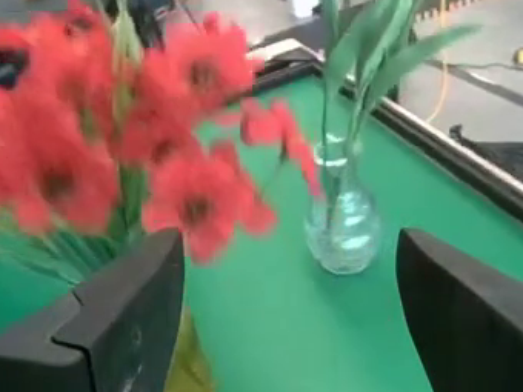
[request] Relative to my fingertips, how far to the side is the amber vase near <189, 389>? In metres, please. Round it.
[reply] 0.05 metres to the left
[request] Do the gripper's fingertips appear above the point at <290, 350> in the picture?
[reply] yes
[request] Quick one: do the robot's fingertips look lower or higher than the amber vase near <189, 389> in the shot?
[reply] higher
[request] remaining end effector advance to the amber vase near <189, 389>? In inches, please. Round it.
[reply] 8 inches
